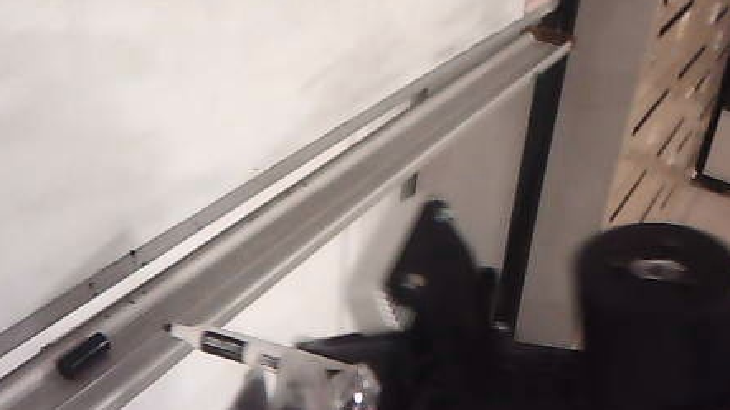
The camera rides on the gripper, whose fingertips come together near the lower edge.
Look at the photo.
1. Left/right offset of the marker at pixel 255,352 with respect to the end effector (metres)?
0.040 m left
2. How far ahead of the fingertips is the marker at pixel 255,352, measured along the gripper's pointing direction (metres)?
roughly 0.227 m
